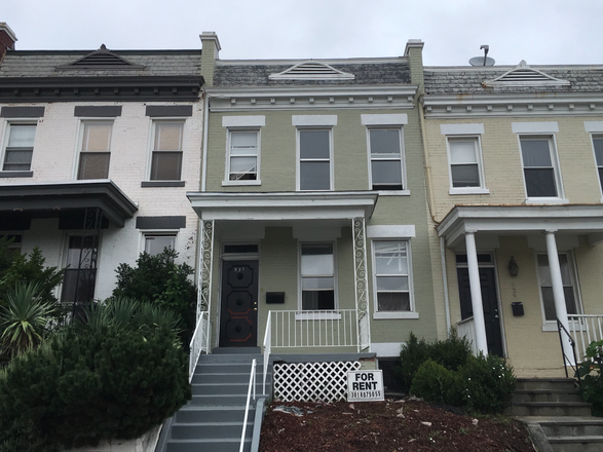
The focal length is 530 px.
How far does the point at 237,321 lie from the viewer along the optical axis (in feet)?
40.2

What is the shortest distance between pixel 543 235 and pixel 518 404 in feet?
14.8

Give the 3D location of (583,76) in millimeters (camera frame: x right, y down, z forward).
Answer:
(7538, -3988, 13977)

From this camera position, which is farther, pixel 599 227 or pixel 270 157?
pixel 270 157

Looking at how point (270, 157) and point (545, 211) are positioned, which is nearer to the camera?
point (545, 211)

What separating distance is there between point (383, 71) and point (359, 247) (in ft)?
17.0

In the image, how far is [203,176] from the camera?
43.0 feet

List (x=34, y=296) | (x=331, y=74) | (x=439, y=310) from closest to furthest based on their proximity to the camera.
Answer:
(x=34, y=296)
(x=439, y=310)
(x=331, y=74)

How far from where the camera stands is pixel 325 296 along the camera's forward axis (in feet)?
40.5

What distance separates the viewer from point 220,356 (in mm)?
10581

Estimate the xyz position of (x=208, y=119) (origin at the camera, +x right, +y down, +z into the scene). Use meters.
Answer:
(-2.39, -2.72, 13.62)

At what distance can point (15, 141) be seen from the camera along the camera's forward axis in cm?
1360

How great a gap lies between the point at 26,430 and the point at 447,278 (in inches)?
349

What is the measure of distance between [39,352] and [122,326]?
2537 millimetres

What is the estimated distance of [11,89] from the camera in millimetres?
13660

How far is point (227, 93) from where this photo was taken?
13.6 metres

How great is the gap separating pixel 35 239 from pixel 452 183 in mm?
10123

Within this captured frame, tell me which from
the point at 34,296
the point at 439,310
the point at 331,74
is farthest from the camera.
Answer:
the point at 331,74

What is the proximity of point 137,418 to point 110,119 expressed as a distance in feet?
29.7

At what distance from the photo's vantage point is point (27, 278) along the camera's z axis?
10335 mm

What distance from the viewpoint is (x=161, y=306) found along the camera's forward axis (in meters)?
11.1

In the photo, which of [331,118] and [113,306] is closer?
[113,306]

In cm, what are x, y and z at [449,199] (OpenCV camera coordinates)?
(360, -64, 1284)
